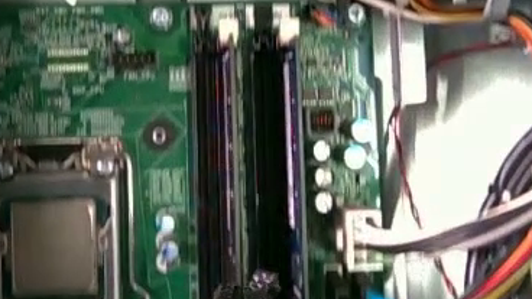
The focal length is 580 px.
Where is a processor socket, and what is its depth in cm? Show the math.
Pixel: (54, 243)
Edge pixels: (10, 249), (99, 249)
Size in the image = 99 − 10 = 89 px
Real size ≈ 3.1 cm
Depth = focal length × real size ÷ size in the image = 580 × 3.1 ÷ 89 = 20.2 cm
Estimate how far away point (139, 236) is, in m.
0.207
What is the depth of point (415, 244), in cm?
17.1
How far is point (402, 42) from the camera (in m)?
0.220
